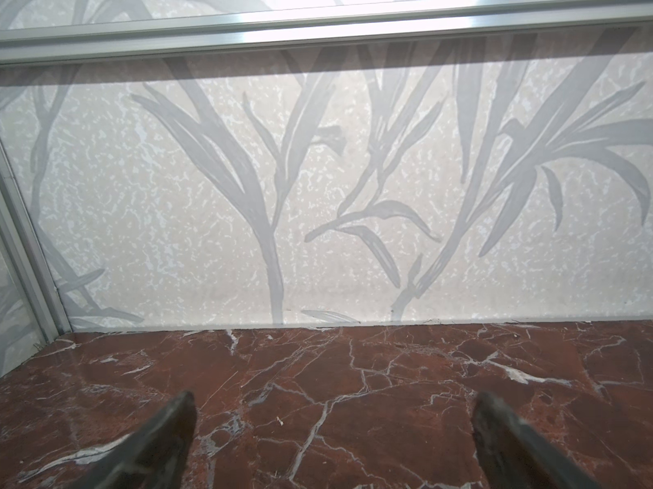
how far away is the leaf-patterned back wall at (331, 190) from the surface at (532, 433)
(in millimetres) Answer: about 372 millimetres
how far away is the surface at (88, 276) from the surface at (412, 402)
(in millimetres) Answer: about 541 millimetres
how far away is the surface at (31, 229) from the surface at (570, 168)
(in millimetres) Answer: about 828 millimetres
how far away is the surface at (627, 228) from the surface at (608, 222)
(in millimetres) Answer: about 31 millimetres
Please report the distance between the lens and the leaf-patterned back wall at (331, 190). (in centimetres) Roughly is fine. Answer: about 42 centimetres
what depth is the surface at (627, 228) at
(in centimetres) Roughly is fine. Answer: about 41 centimetres
